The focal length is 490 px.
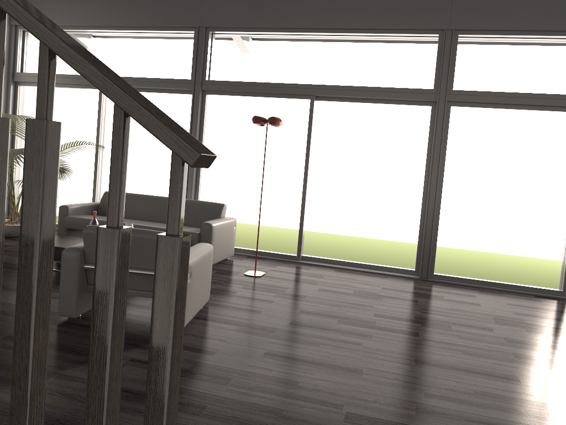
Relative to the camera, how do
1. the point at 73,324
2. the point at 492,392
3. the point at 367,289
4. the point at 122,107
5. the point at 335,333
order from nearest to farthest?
the point at 122,107
the point at 492,392
the point at 73,324
the point at 335,333
the point at 367,289

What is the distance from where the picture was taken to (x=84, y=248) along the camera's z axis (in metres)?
3.58

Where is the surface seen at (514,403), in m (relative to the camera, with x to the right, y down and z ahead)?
(1.35, 1.22, 2.85)

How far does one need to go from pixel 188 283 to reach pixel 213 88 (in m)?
3.86

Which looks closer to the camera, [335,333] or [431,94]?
[335,333]

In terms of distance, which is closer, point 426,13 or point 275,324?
point 275,324

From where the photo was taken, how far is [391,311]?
457cm

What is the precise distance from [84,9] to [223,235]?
4082mm

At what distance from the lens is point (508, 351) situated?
373cm

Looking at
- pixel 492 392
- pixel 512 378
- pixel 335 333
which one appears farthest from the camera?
pixel 335 333

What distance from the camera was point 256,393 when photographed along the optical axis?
8.88ft

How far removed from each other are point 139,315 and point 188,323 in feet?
1.36

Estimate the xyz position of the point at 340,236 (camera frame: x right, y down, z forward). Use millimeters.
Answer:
(1118, 833, 9484)

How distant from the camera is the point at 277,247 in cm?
758

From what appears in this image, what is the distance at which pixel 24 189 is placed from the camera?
876 millimetres

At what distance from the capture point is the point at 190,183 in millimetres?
6877

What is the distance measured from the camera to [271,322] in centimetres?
393

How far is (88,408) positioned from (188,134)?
0.51m

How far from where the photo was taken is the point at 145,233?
3511 millimetres

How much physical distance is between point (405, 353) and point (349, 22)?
169 inches

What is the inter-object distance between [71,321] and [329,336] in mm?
1908

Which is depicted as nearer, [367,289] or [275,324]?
[275,324]

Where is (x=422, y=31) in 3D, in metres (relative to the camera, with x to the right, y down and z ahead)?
(1.71, -1.99, 6.03)
